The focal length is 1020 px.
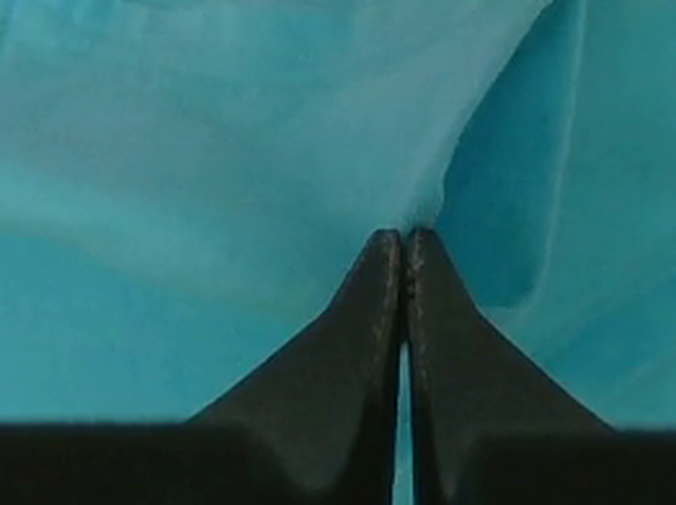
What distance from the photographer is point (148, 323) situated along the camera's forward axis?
26.1cm

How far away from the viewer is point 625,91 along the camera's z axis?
0.218 meters

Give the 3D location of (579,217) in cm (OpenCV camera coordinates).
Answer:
(5.4, -0.8, 22.5)

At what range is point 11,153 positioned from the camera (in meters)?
0.241

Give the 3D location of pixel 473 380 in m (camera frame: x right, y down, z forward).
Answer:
(0.012, 0.011, 0.092)

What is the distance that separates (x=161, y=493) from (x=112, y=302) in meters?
0.235

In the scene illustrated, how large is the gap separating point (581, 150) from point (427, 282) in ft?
0.367

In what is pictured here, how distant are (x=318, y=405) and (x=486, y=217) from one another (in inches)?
5.33

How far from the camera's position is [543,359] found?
9.26 inches

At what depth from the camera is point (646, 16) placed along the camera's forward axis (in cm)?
21.5

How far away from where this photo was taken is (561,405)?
3.29 inches

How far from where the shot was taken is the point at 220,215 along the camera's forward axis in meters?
0.221

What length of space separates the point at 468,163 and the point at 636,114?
4.0 centimetres

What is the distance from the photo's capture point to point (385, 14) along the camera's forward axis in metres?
0.228

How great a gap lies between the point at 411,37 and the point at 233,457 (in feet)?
0.628

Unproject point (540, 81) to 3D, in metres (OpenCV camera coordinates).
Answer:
(0.043, -0.036, 0.208)

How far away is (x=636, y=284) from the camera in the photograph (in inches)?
8.98
